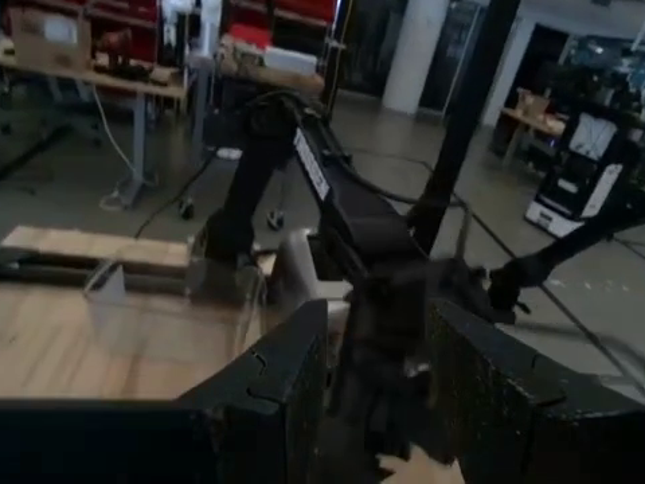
further back: point (374, 24) or point (239, 363) ... Point (374, 24)
front-most of point (582, 43), point (239, 231) ... Point (239, 231)
z offset point (565, 311) from point (626, 383) ... 0.60 meters
measured depth of point (516, 191) ... 5.02 meters
